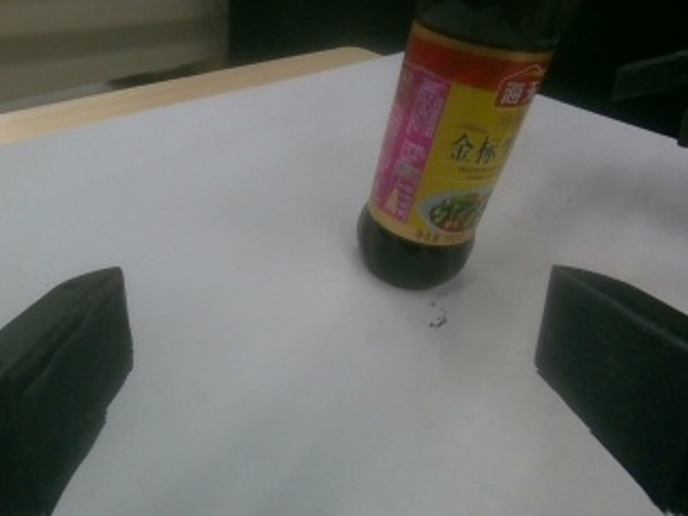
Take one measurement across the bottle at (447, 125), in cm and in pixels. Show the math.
Actual size: about 5.7 cm
Opposite edges: (394, 103), (509, 152)
Size in the image = sqrt((509 - 394)^2 + (152 - 103)^2) = 125 px
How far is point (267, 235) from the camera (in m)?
0.29
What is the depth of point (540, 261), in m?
0.30
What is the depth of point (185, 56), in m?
1.75
